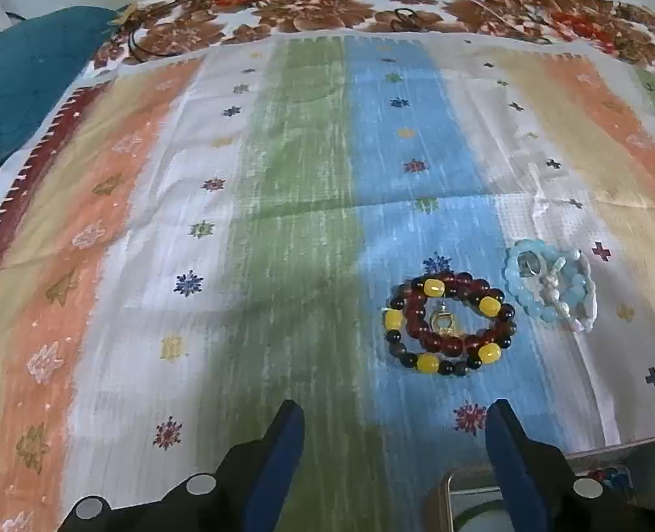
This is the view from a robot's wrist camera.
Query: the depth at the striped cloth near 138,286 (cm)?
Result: Roughly 29.5 cm.
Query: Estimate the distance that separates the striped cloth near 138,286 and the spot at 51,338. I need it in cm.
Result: Roughly 9.2 cm.
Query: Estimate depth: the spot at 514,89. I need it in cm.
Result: Roughly 44.5 cm.
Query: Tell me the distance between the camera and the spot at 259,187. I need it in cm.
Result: Roughly 35.5 cm.
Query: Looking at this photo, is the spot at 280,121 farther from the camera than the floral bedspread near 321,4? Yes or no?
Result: No.
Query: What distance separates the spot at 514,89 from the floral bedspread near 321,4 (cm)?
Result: Roughly 42.5 cm.
